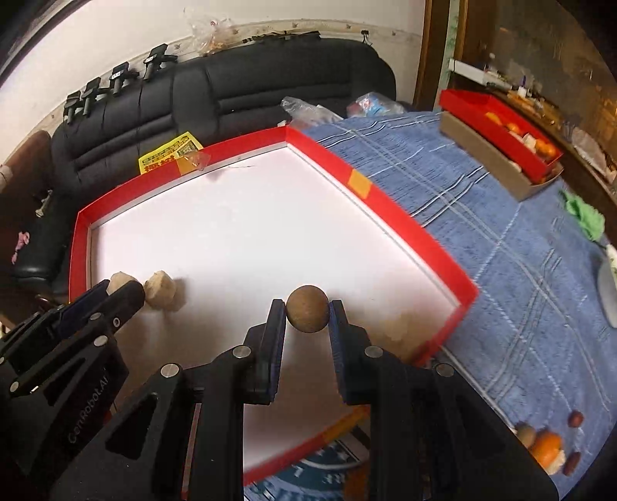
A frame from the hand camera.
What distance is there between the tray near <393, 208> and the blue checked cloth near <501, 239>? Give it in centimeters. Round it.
That's roughly 15 cm.
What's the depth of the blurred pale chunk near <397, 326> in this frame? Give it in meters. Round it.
About 0.15 m from the camera.
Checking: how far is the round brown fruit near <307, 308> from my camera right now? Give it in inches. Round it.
The depth is 4 in.
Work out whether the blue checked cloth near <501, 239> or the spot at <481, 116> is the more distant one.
The spot at <481, 116>, I'd say.
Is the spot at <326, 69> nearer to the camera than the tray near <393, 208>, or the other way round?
The tray near <393, 208> sits closer.
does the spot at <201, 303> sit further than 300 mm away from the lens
No
